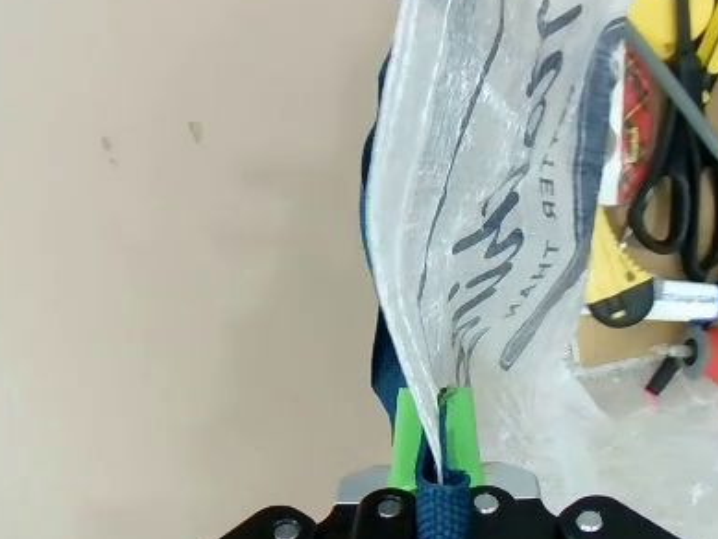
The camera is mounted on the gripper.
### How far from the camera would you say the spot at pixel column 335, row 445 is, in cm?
38.8 cm

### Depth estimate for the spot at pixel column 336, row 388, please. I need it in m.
0.383 m

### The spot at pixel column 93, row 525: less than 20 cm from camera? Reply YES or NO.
NO

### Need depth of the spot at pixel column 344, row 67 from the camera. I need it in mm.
359 mm

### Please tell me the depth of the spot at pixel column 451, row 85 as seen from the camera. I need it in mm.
126 mm

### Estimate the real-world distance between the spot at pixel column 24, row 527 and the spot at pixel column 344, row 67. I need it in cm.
39.0 cm

